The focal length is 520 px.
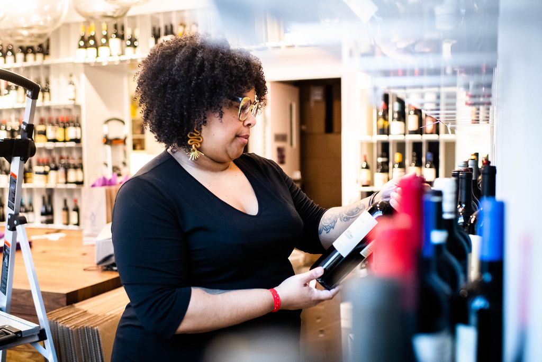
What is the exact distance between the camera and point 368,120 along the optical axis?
4039 millimetres

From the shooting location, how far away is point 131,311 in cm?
118

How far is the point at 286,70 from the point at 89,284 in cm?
212

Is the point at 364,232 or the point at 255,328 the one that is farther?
the point at 255,328

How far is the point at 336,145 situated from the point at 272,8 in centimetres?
589

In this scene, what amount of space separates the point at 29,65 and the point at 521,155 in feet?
18.8

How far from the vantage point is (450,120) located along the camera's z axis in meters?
1.44

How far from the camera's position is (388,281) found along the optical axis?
1.58 feet

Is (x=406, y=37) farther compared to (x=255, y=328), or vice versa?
(x=255, y=328)

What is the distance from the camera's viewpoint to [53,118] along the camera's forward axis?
5.36m

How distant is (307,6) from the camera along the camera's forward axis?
19.9 inches

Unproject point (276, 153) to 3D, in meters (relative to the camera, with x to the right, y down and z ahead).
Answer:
(0.06, -0.28, 5.21)

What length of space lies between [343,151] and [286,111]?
1.41 metres

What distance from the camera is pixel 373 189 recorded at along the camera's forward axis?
4.09 meters

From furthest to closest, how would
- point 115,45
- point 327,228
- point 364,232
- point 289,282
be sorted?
point 115,45, point 327,228, point 289,282, point 364,232

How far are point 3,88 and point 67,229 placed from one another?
7.17 feet

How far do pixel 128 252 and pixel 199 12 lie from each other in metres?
0.61

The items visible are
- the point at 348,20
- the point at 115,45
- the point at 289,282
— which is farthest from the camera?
the point at 115,45

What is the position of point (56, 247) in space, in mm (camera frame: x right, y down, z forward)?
(-1292, 404, 3113)

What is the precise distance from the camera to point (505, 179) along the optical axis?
0.49 m

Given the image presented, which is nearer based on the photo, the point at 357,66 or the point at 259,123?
the point at 357,66

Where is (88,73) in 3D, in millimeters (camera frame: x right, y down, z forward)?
(-1810, -1061, 5109)

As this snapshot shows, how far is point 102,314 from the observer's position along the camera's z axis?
203 centimetres
